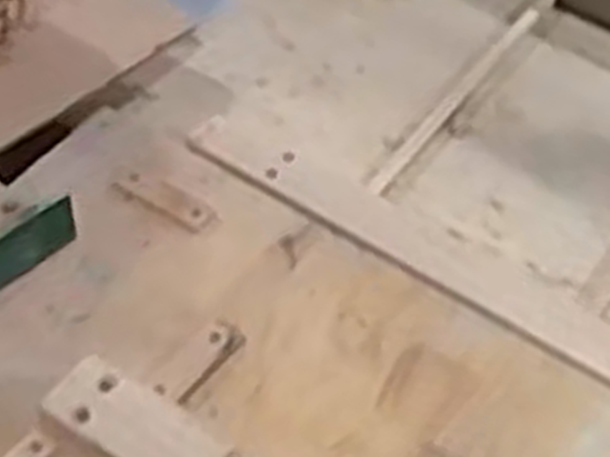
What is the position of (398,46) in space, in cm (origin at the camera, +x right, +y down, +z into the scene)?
(8.8, -17.0, 118.5)

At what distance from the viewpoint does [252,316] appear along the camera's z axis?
36.33 inches

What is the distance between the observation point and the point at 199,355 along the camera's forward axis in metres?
0.89

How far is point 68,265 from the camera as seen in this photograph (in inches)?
37.03

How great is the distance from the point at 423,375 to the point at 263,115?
1.001ft

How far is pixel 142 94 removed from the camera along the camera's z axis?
3.627ft

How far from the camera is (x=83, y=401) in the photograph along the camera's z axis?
820mm

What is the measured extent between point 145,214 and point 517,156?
0.34 m

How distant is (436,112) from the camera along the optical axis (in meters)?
1.14

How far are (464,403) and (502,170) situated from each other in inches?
10.70

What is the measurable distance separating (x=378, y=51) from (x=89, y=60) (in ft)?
0.95

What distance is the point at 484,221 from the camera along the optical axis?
106.5 cm

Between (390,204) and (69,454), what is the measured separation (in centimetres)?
36.2

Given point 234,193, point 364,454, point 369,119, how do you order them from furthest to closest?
1. point 369,119
2. point 234,193
3. point 364,454

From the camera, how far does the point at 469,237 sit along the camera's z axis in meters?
1.05

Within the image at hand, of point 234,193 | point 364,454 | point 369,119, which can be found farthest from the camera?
point 369,119

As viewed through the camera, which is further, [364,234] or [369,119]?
[369,119]

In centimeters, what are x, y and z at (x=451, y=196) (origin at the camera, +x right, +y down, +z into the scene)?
(12.4, -2.7, 107.6)

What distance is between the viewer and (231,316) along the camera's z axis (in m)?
0.92

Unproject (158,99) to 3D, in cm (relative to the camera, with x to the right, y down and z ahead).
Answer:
(-12.9, -11.4, 110.6)

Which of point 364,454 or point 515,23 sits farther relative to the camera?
point 515,23

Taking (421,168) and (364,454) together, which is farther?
(421,168)

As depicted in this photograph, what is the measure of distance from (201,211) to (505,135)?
1.009 ft
